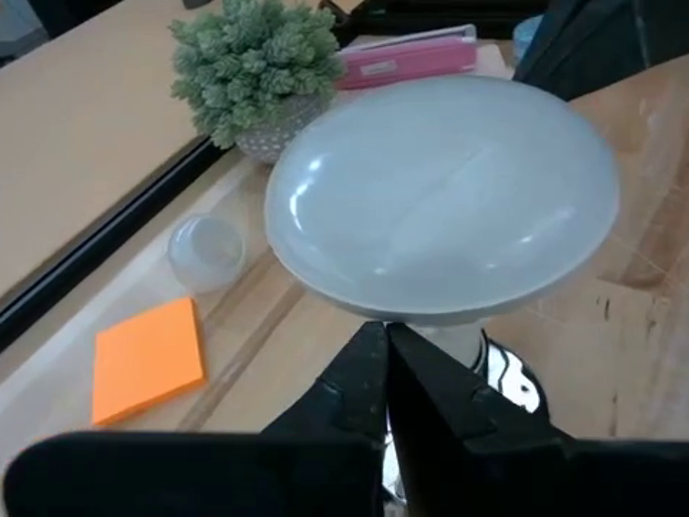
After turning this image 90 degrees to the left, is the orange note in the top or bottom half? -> bottom
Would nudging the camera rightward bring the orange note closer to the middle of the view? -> no
